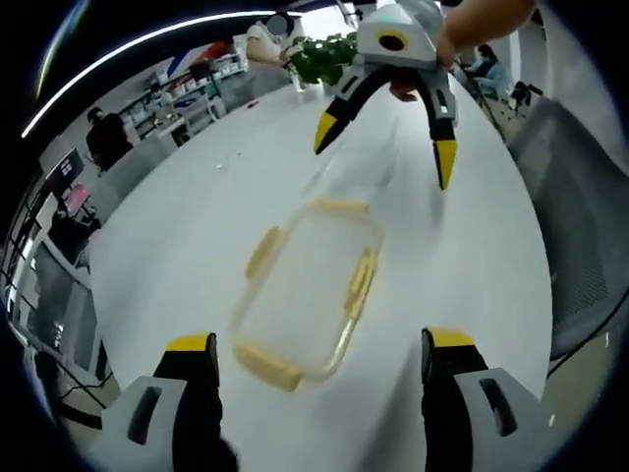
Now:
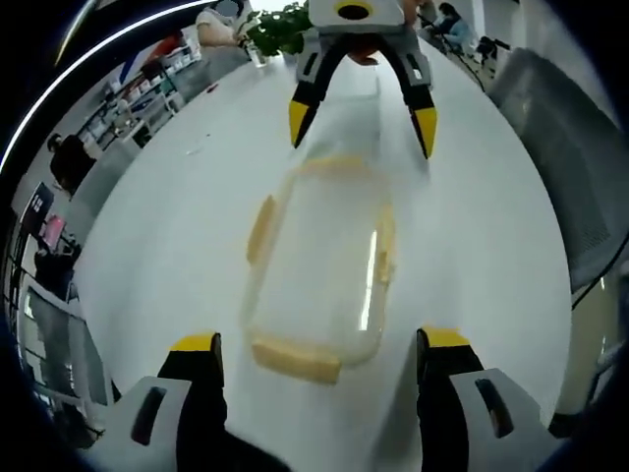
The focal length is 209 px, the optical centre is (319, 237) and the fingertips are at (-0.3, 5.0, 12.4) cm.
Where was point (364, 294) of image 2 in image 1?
[334, 323]
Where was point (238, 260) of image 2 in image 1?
[238, 274]
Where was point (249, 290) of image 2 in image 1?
[242, 301]
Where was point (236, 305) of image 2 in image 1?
[230, 311]
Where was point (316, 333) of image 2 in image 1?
[289, 347]
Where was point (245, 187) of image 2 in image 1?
[259, 212]
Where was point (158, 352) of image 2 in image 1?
[154, 348]
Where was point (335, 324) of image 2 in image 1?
[306, 342]
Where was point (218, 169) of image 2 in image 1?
[241, 190]
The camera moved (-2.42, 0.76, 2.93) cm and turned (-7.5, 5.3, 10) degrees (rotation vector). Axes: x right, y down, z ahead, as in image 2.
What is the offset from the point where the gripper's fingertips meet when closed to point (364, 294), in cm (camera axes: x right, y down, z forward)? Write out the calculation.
Match in image 1: (334, 323)
Lens distortion: small
Without the rotation = (334, 323) rotated by (7.5, -5.3, -10) degrees = (326, 290)
Shift in x = 326 - 364 = -38 px
Pixels from centre = 326 - 319 = 7 px
Depth = (focal length * move right - pixels from centre * move ahead) / shift = (209 * (-2.42) - 7 * 2.93) / (-38) = (-505.78 - 20.51) / (-38) = -526.29 / (-38) = 13.8 cm
Right of the camera ≈ 3.1 cm
Down from the camera ≈ 4.0 cm
From the fingertips = (right, down, depth) - fingertips = (3.1, 4.0, 13.8) - (-0.3, 5.0, 12.4) = (3.4, -1.0, 1.4) cm
Between the fingers? maybe
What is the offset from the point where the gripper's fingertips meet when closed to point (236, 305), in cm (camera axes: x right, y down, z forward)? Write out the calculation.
Match in image 1: (230, 311)
Lens distortion: too large to triangulate
Depth by eye ≈ 16.6 cm
Right of the camera ≈ -7.3 cm
Down from the camera ≈ 6.0 cm
From the fingertips = (right, down, depth) - fingertips = (-7.3, 6.0, 16.6) - (-0.3, 5.0, 12.4) = (-7.0, 1.0, 4.2) cm
Between the fingers? no
